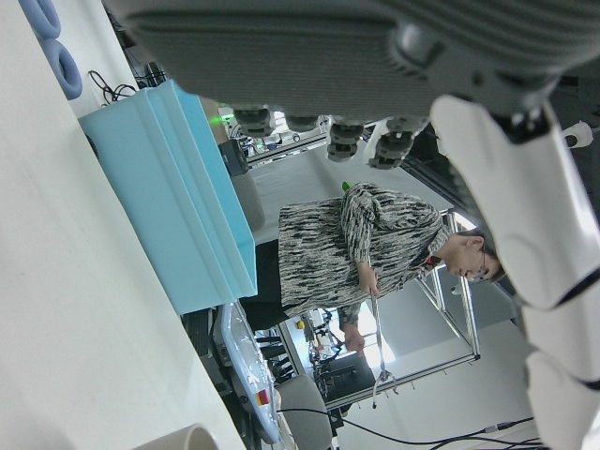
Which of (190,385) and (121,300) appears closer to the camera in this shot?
(121,300)

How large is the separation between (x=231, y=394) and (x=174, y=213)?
0.461 meters

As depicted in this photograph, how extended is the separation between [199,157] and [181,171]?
0.030m

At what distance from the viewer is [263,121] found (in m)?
0.161

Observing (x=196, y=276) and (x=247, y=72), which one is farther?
(x=196, y=276)

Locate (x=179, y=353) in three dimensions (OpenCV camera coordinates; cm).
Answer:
(-16.7, 17.9, 59.3)

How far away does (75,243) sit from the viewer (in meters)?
0.428

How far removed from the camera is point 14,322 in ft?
1.019

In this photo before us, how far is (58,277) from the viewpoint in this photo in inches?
15.01

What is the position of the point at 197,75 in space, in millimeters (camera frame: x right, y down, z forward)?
(-21, -29, 86)

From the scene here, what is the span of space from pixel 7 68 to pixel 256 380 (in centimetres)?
72.7

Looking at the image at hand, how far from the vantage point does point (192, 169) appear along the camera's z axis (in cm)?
56.8

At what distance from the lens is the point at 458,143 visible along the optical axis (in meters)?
0.078

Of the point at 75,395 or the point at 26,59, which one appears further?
the point at 26,59

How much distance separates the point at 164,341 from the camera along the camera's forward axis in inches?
21.93

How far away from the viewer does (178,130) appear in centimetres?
55.0

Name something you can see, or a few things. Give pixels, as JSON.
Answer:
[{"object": "person", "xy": [375, 253]}]
